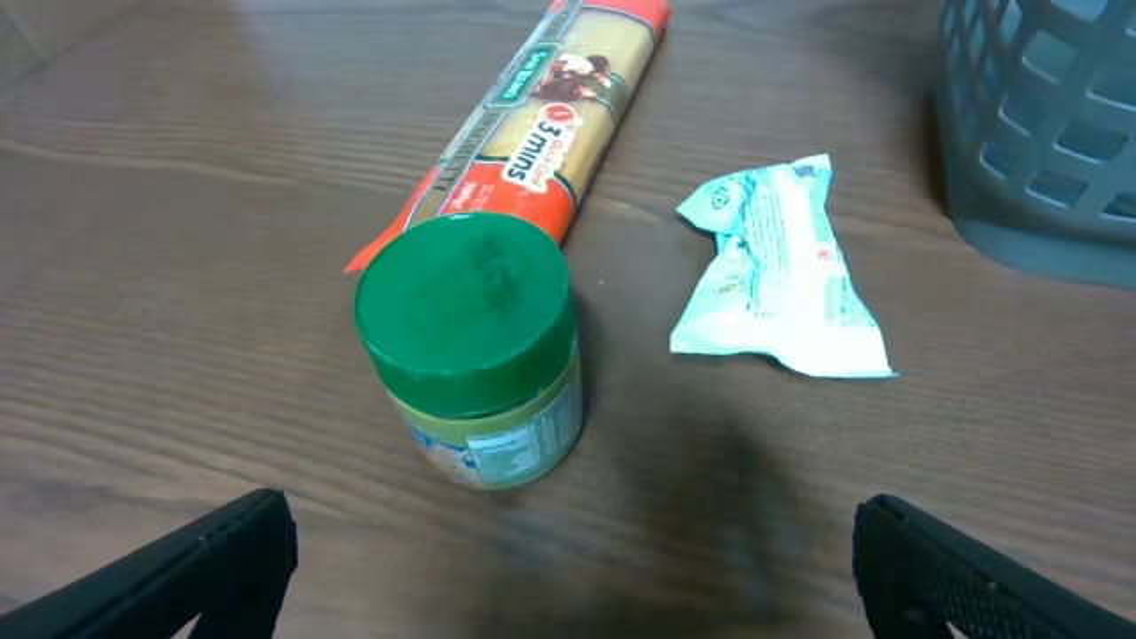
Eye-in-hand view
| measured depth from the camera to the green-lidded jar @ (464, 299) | 17 cm. |
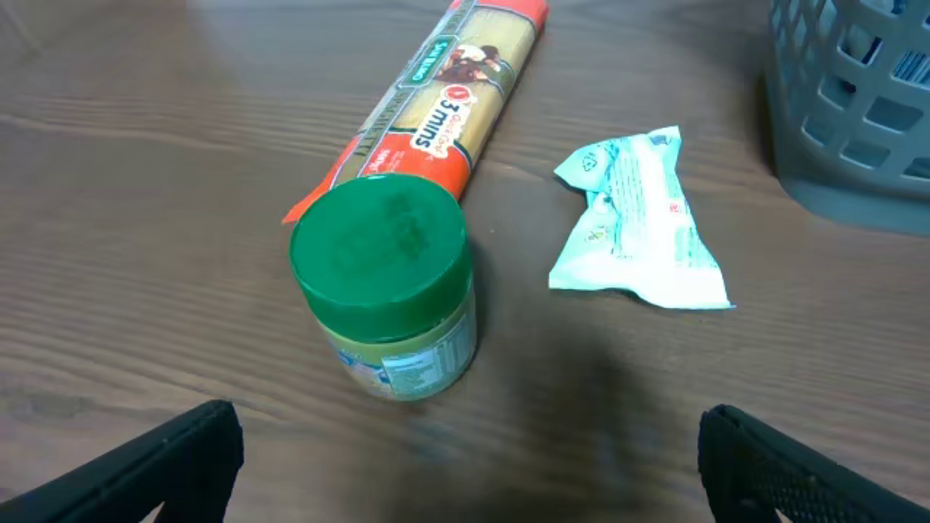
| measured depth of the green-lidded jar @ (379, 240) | 17 cm. |
